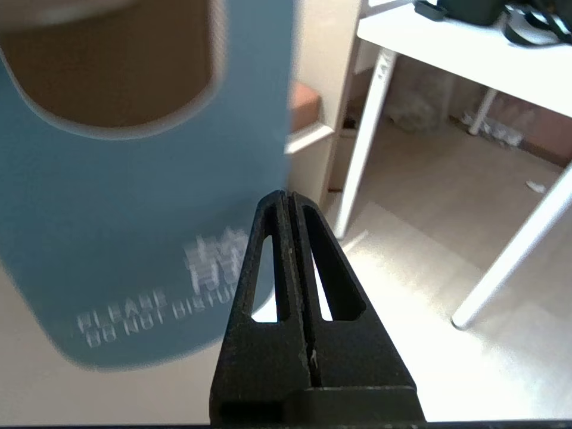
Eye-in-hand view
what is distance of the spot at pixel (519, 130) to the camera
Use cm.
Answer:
190.5
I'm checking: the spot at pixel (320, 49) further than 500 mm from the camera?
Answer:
yep
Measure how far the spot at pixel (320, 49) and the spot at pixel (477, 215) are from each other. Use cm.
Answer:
96.3
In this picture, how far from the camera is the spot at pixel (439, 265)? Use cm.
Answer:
138.8
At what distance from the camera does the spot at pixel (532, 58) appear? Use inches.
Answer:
32.7
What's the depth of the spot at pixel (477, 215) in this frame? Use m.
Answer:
1.589
